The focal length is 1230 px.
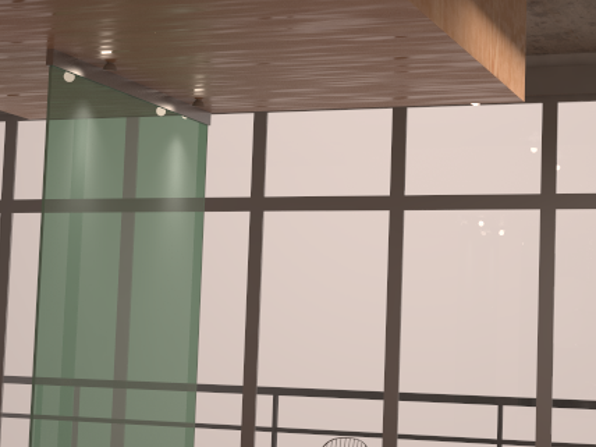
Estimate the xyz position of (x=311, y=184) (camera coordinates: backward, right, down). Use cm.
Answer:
(-840, 9, -26)

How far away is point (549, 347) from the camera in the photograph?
7619mm

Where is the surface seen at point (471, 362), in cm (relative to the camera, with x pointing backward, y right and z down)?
(-782, 111, 90)

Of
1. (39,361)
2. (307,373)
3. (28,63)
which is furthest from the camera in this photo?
(307,373)

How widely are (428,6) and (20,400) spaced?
587 centimetres

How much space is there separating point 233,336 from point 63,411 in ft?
11.6

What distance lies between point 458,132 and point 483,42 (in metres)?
3.14

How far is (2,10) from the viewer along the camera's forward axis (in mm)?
4420

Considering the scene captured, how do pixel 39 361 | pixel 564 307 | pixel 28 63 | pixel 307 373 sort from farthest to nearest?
1. pixel 307 373
2. pixel 564 307
3. pixel 28 63
4. pixel 39 361

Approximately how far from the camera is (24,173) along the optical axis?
9.33m

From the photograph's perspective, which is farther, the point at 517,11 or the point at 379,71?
the point at 517,11

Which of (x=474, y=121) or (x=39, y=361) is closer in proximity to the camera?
(x=39, y=361)

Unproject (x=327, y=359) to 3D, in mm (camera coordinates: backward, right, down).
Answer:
(-8213, 202, 913)

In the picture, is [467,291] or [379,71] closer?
[379,71]

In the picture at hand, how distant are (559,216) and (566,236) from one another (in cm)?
13

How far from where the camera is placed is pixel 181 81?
17.9 ft

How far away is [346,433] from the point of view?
319 inches

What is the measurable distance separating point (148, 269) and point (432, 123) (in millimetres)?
3047

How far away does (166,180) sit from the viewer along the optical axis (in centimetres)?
578

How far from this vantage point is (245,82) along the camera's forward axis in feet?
17.8

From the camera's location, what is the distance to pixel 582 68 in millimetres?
7683

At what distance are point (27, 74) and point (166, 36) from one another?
1054 mm

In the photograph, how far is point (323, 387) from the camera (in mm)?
8206
